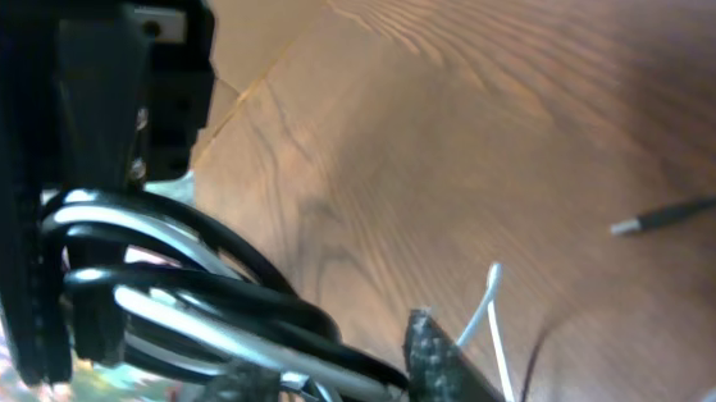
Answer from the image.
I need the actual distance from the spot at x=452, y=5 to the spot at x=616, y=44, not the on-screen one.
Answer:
It's about 22.7 cm.
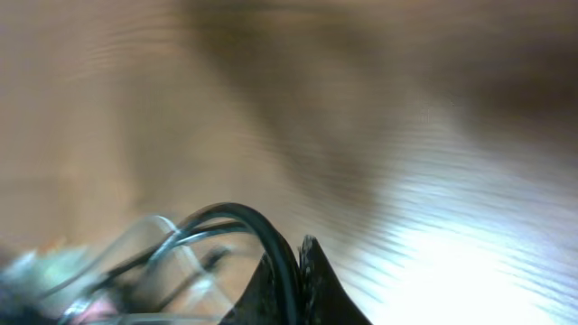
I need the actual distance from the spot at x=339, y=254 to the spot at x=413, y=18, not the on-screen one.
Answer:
It's about 14.0 cm.
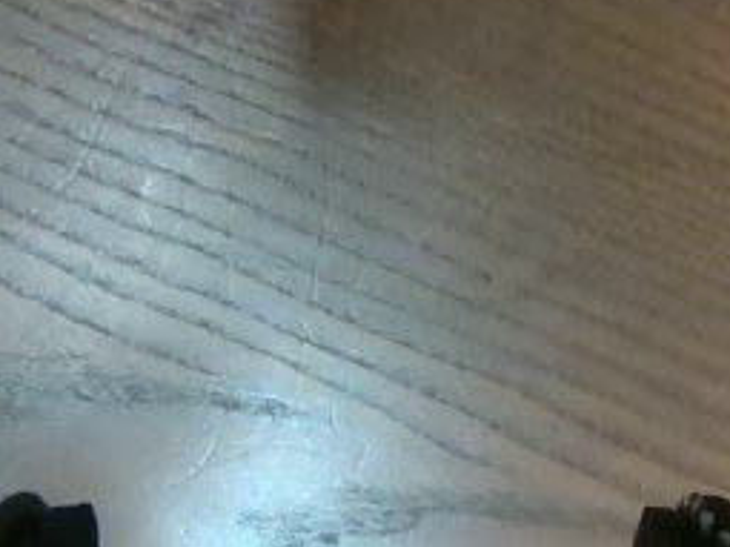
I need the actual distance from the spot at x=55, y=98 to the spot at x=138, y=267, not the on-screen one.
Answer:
It's about 3.8 cm.
